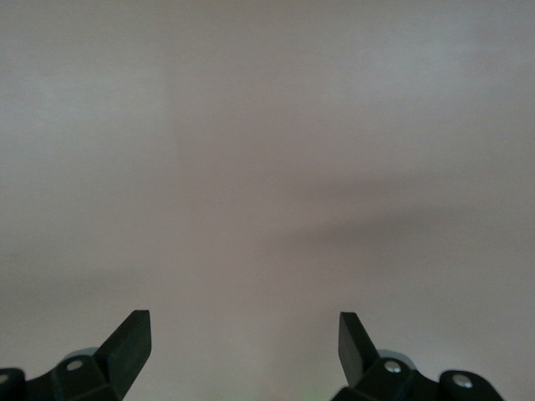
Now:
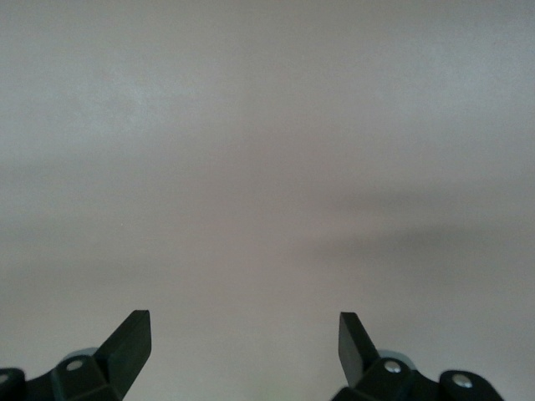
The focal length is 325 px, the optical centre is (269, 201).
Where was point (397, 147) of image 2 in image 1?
[327, 131]
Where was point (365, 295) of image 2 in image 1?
[308, 282]
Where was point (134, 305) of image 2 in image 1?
[64, 315]
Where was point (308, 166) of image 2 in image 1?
[239, 155]
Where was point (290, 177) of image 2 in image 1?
[221, 168]
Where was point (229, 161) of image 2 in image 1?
[155, 154]
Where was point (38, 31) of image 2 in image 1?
out of view
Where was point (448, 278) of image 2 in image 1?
[387, 258]
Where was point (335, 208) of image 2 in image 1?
[270, 197]
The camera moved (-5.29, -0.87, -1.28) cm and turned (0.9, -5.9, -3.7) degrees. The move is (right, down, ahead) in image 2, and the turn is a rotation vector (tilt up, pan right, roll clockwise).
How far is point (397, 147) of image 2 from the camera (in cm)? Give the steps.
Match in image 1: (327, 131)
Lens distortion: small
Without the rotation = (327, 131) rotated by (-0.9, 5.9, 3.7) degrees = (366, 140)
Parallax in x = 366 - 397 = -31 px
Pixels from centre = 366 - 269 = 97 px
Depth = (focal length * move right - pixels from centre * move ahead) / parallax = (325 * (-5.29) - 97 * (-1.28)) / (-31) = (-1719.25 - (-124.16)) / (-31) = -1595.09 / (-31) = 51.5 cm
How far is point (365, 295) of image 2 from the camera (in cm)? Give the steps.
Match in image 1: (308, 282)
Lens distortion: small
Without the rotation = (308, 282) rotated by (-0.9, 5.9, 3.7) degrees = (337, 292)
Parallax in x = 337 - 365 = -28 px
Pixels from centre = 337 - 269 = 68 px
Depth = (focal length * move right - pixels from centre * move ahead) / parallax = (325 * (-5.29) - 68 * (-1.28)) / (-28) = (-1719.25 - (-87.04)) / (-28) = -1632.21 / (-28) = 58.3 cm
